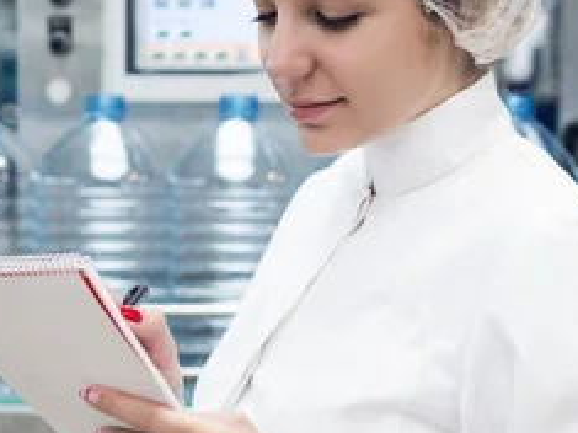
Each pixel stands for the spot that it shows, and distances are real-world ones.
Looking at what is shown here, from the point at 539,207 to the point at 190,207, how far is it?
1.48 metres

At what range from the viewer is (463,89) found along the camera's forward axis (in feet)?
3.25

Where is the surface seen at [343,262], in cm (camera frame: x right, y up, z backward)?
(5, -4, -102)

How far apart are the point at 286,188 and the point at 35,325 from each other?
138cm

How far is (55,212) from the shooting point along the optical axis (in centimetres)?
241

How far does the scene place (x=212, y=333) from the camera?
218 cm

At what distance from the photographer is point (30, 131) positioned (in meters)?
2.32

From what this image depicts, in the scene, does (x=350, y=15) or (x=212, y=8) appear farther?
(x=212, y=8)

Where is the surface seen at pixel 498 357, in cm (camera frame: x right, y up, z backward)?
(16, -11, -86)

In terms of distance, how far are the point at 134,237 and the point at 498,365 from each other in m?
1.56

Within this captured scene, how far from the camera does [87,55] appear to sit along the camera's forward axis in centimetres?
227

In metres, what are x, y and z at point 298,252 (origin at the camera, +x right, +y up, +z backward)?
(0.01, -0.03, -1.10)

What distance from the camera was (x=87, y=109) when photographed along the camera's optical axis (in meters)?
2.04

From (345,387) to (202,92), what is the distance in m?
1.34

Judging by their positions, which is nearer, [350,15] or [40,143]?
[350,15]

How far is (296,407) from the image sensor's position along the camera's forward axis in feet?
3.13

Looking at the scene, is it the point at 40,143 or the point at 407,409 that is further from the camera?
the point at 40,143

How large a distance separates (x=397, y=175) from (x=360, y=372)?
0.18 meters

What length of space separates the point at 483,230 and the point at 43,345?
366 millimetres

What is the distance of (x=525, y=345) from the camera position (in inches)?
33.1

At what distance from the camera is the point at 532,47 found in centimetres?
298
